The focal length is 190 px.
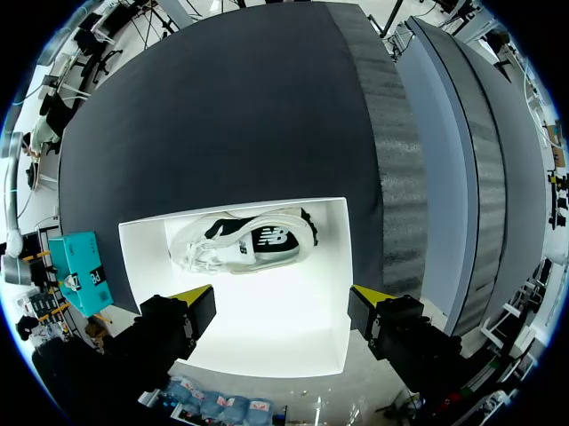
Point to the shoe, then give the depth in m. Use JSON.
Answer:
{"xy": [244, 244], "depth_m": 0.290}

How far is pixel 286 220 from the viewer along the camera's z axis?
273 mm

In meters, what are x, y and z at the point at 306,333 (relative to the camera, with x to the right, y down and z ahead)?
(0.054, 0.267, 0.372)

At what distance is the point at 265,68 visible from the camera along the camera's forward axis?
0.328 m

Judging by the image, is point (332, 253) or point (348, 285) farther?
point (332, 253)

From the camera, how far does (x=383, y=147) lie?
0.327 metres

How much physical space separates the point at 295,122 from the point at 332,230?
0.219 m

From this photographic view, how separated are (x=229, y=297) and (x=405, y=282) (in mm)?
409

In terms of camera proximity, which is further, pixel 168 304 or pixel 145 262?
pixel 145 262

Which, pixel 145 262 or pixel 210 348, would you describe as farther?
pixel 210 348

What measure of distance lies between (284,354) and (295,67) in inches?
24.52

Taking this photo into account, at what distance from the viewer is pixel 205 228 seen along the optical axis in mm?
319

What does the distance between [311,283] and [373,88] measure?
1.492 feet

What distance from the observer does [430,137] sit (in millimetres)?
312

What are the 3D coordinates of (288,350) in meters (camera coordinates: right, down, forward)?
(0.012, 0.279, 0.324)

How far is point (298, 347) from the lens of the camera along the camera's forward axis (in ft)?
1.078

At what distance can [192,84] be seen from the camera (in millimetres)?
345

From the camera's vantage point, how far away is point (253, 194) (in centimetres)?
35.9
